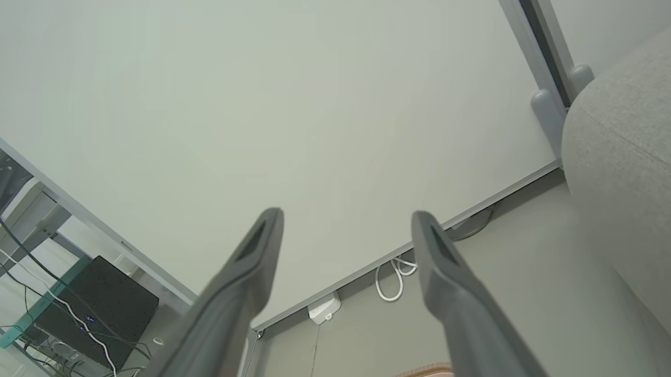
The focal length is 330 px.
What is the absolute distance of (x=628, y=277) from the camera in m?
0.348

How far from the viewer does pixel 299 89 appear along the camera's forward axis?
0.628m

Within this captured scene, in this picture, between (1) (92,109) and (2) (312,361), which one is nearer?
(1) (92,109)

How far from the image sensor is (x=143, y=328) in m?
1.825

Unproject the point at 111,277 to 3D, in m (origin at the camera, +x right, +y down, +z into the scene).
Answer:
(-1.261, 0.500, 1.830)

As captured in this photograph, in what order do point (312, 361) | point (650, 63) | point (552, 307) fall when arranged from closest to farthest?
point (650, 63) → point (552, 307) → point (312, 361)

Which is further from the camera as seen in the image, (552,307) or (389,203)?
(389,203)

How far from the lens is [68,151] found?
0.709 meters

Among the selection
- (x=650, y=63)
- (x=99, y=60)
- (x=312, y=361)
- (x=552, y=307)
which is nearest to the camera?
(x=650, y=63)

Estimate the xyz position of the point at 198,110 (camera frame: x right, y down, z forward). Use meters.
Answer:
(-0.269, -0.154, 0.655)

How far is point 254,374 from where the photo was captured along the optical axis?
0.919m

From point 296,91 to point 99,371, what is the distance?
183.8 cm

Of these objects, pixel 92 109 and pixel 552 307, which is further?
pixel 92 109

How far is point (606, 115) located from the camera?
31.6cm

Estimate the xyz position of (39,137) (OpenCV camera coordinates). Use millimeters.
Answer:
(-627, -109, 696)

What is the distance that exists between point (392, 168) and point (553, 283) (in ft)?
1.229

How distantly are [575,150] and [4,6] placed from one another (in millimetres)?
943

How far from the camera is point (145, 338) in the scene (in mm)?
1723

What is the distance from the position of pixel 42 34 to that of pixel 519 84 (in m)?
0.888

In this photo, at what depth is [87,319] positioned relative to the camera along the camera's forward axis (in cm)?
155.9

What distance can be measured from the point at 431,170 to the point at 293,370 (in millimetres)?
621

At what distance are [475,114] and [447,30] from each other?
16.7cm

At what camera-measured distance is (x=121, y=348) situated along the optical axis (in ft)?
5.325
